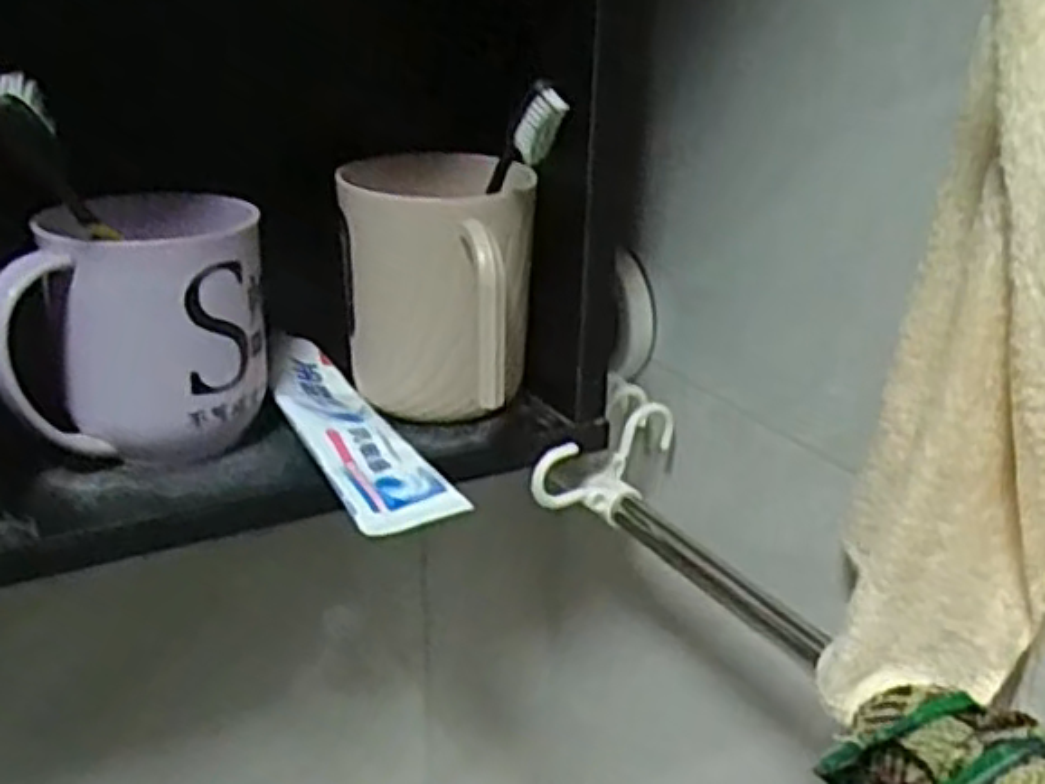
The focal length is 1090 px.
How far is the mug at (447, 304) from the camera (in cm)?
47.1
